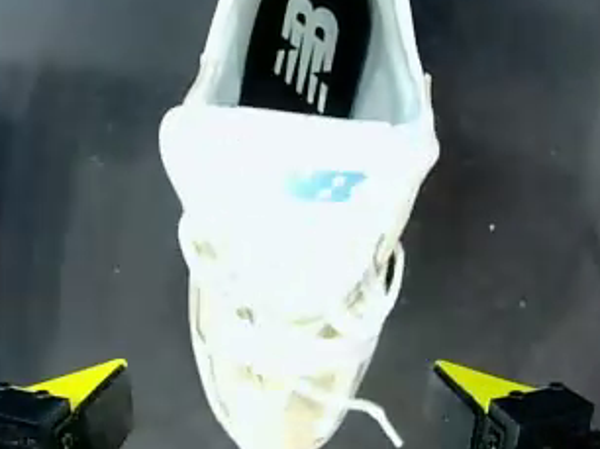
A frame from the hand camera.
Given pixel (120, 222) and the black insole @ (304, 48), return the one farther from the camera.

pixel (120, 222)

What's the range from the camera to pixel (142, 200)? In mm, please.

253mm

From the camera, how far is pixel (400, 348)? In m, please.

0.247m

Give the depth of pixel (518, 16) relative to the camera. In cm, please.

22.1cm

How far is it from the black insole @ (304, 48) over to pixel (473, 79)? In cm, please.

10.9cm

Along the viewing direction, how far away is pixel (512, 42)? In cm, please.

22.4cm

